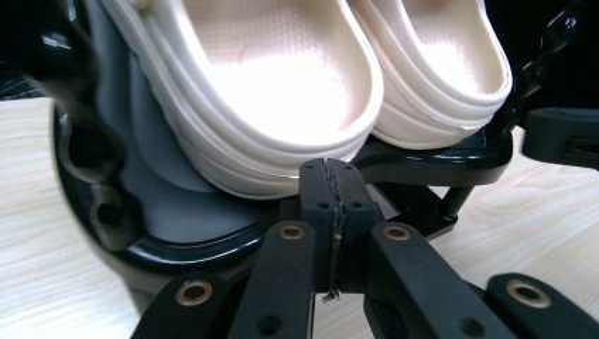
Range to the point at x=170, y=269?
(1) 11.6 cm
(2) 46.3 cm
(3) 23.2 cm
(4) 92.5 cm
1
depth of the point at x=181, y=219
(1) 12.7 cm
(2) 5.9 cm
1
Give me the depth of the point at x=517, y=33.
(1) 30.8 cm
(2) 20.1 cm
2
The point at x=517, y=185 is less than 20 cm from camera, true?
(1) Yes
(2) No
2
